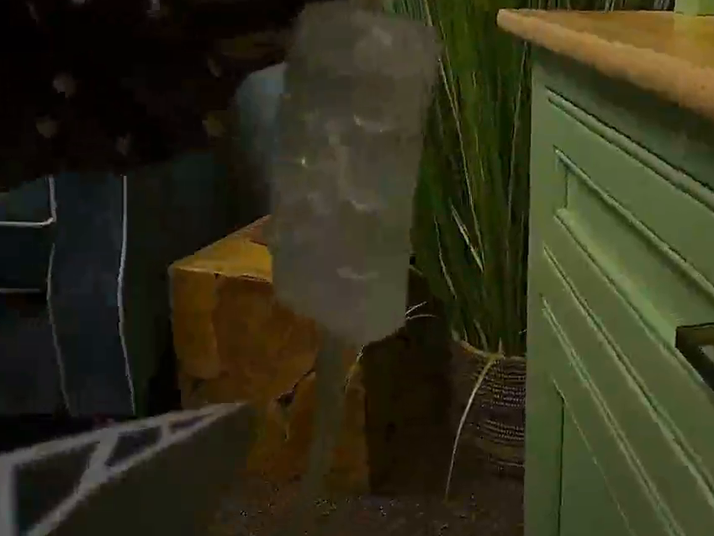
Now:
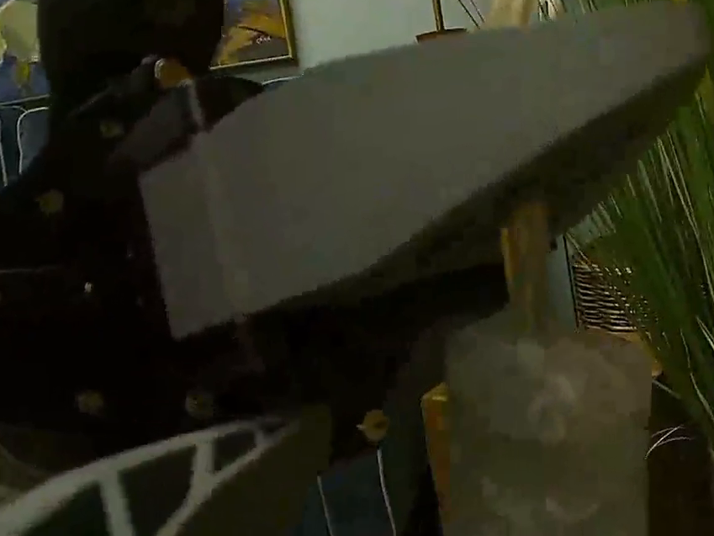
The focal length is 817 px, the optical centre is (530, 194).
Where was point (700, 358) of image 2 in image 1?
[449, 240]
